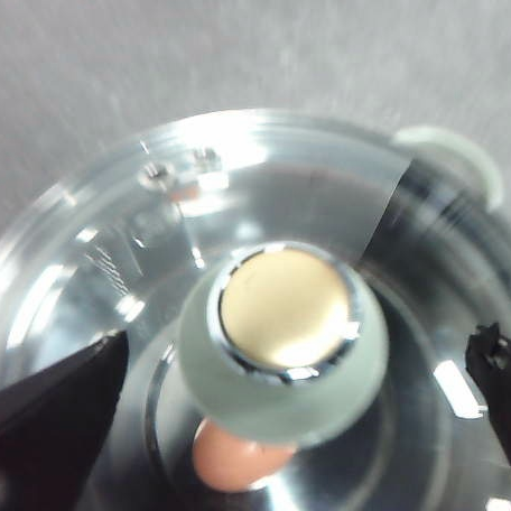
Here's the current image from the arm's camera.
how far is the egg at (229, 463) in front of gripper along the direction its pointing
=> around 0.069 m
fingertips to the lid at (109, 252), forward component along the gripper's pointing direction only?
=> around 0.094 m
how much do we translate the arm in the plane normal to the approach direction to target the egg at (229, 463)
=> left 0.033 m, then down 0.105 m
do i go right to grab the lid at (109, 252)? Answer yes or no.
=> no
